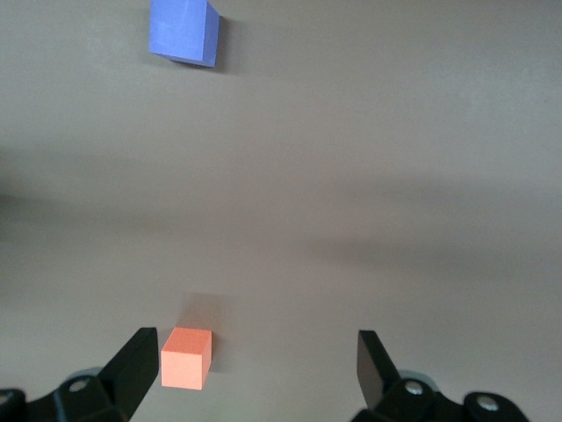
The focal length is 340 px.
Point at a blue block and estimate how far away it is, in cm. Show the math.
Pixel: (184, 25)
Edges: (149, 30), (217, 33)
Apparent size = sqrt((217 - 149)^2 + (33 - 30)^2) = 68 px
Actual size ≈ 7.5 cm
Distance from the camera = focal length * actual size / apparent size = 340 * 7.5 / 68 = 37.5 cm
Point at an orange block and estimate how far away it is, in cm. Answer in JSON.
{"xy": [186, 352], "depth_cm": 49.4}
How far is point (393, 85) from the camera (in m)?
0.428
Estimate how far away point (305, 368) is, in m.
0.560
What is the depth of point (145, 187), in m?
0.477
